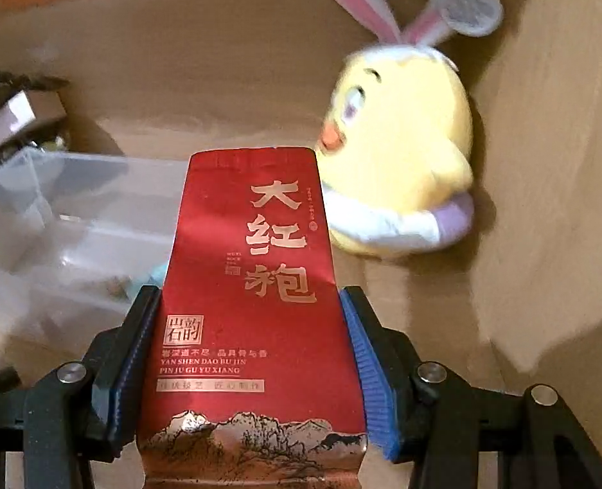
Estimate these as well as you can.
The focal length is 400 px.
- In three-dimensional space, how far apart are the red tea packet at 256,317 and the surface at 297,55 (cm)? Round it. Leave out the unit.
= 34
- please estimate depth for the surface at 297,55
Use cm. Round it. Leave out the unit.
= 37
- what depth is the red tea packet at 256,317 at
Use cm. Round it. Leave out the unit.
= 10
